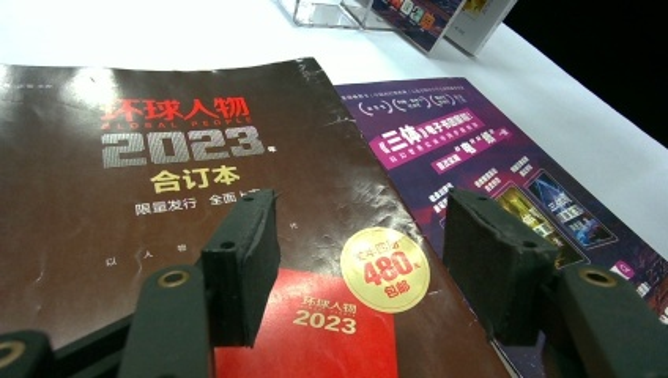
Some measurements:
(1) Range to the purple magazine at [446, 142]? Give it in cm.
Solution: 25.3 centimetres
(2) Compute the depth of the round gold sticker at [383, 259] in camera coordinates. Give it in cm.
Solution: 16.9 centimetres
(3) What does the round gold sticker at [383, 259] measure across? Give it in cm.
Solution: 4.4 centimetres
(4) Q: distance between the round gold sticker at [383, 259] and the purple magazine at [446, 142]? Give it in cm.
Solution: 12.4 centimetres
